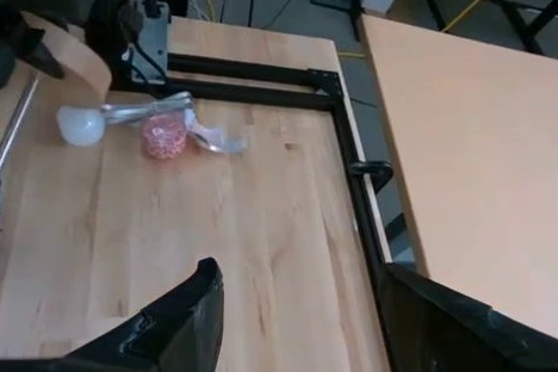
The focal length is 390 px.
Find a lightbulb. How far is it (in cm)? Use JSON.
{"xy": [81, 123], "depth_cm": 48.0}
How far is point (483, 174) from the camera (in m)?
0.738
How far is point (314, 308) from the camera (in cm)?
50.2
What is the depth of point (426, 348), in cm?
8.1
